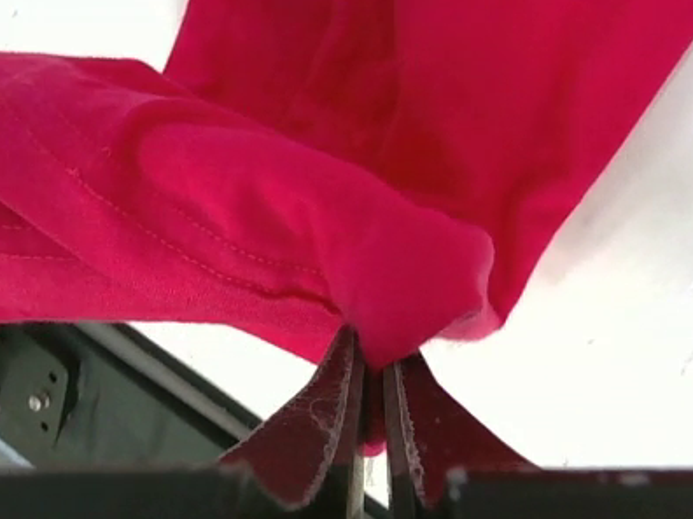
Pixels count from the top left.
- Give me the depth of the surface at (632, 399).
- Approximately 24 cm
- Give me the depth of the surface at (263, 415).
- Approximately 33 cm
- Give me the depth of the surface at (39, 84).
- Approximately 15 cm
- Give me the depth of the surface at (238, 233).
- Approximately 15 cm
